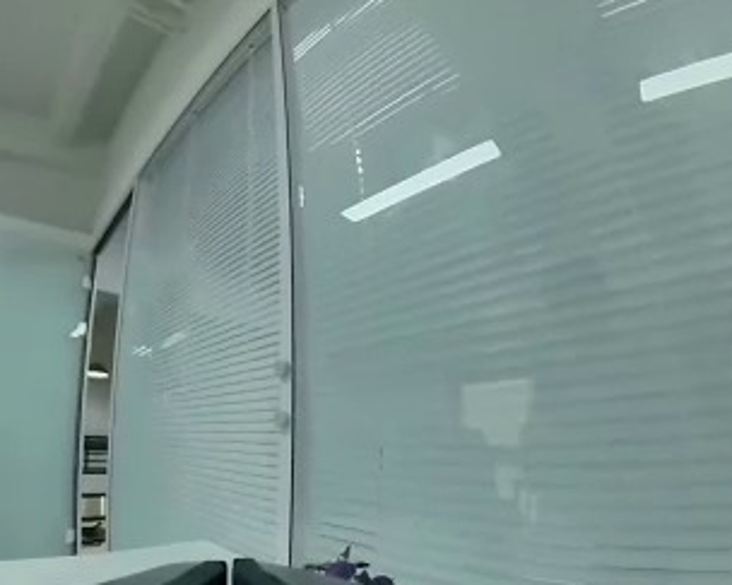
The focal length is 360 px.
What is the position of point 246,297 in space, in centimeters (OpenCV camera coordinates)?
(-26.1, 0.5, 79.5)

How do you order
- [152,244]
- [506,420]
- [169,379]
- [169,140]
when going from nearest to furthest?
[506,420] → [169,379] → [152,244] → [169,140]

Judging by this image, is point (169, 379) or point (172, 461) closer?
point (172, 461)

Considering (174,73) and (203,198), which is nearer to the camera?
(203,198)

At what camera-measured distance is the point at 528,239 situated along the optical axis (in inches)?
18.84

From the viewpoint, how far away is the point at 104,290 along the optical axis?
6.729 ft

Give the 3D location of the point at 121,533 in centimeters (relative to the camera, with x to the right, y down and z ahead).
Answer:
(-84.5, 86.4, 91.6)

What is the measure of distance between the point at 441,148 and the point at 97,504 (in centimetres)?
251.9

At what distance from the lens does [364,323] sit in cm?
59.5

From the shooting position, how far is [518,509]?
38.6 centimetres

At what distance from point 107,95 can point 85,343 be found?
1844 mm

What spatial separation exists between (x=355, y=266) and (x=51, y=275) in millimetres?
2259

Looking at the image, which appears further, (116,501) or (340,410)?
(116,501)

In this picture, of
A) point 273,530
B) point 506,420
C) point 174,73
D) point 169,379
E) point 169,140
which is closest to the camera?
point 506,420

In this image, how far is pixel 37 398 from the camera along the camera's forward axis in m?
1.478

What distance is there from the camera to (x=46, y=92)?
6.270ft

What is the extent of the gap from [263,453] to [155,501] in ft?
1.803

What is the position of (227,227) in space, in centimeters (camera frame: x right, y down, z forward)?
(-35.3, -18.4, 93.5)

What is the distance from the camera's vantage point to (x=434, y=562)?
0.412m

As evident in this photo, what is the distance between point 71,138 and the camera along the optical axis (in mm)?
2173

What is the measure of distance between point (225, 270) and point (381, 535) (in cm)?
70.1

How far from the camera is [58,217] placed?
6.422 ft

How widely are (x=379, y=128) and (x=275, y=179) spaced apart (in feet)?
0.915
